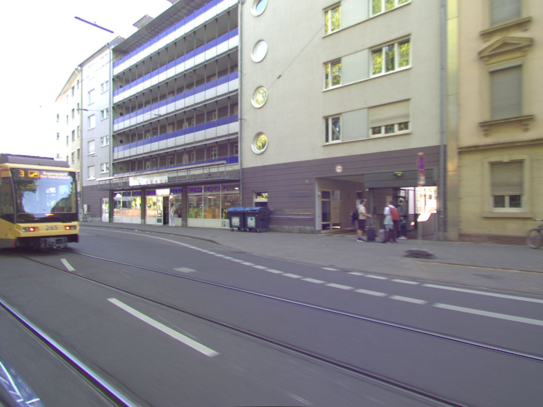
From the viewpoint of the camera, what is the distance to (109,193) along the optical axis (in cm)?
3434

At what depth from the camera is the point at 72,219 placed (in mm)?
11743

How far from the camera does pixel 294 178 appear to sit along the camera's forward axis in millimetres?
18627

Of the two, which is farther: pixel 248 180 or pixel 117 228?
pixel 117 228

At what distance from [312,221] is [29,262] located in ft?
40.2

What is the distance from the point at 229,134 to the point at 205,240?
890cm

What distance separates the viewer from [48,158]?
12.6m

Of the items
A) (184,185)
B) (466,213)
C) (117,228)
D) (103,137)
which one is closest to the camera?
(466,213)

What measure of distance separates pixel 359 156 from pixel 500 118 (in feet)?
18.6

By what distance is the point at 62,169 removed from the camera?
1190 centimetres

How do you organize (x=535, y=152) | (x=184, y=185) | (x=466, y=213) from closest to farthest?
(x=535, y=152), (x=466, y=213), (x=184, y=185)

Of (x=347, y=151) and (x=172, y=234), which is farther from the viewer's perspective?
(x=172, y=234)

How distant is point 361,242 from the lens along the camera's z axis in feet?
45.0

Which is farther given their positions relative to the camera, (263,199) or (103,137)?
(103,137)

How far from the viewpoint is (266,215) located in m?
19.4

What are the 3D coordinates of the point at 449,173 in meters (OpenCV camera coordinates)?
(7.13, -1.18, 13.46)

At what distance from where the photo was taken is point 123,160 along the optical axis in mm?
32750

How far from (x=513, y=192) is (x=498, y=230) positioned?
1.46 meters

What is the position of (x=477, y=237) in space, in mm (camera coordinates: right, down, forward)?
(7825, 1248, 12808)

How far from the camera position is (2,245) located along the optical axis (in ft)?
35.5

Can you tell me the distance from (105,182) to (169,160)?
9.14 m

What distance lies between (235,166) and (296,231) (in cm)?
624

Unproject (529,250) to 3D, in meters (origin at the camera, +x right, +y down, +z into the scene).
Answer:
(8.01, 1.40, 10.44)
